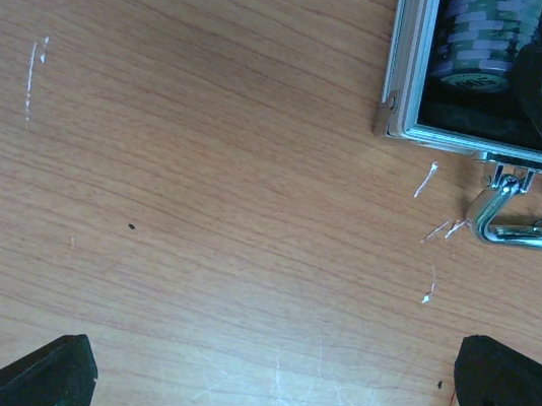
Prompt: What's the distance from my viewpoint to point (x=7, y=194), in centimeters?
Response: Estimated at 16.2 cm.

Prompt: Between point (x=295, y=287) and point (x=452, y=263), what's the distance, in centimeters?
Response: approx 8.1 cm

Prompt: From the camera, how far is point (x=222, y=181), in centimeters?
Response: 17.6 cm from the camera.

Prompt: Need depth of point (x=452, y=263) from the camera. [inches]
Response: The depth is 7.8 in.

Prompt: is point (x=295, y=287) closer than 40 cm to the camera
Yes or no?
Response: Yes.

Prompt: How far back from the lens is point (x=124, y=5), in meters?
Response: Roughly 0.162 m from the viewpoint.

